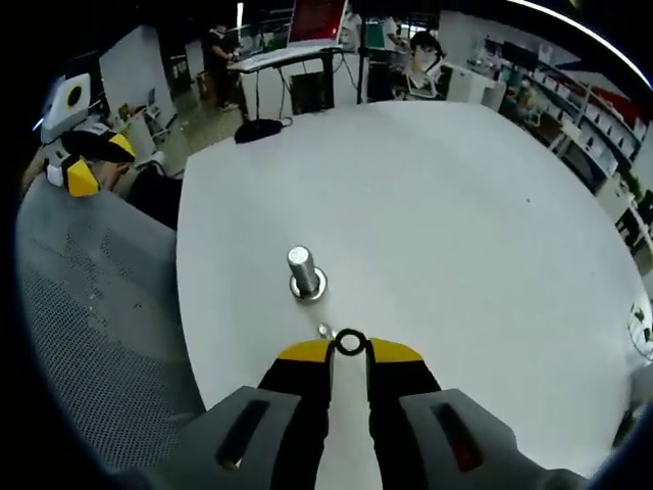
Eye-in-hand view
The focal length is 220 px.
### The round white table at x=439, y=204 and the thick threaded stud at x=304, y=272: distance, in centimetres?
22.7 centimeters

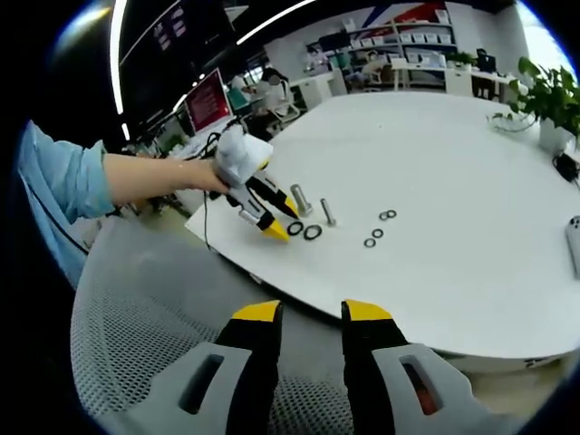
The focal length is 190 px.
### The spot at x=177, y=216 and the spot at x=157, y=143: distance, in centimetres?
275.8 centimeters

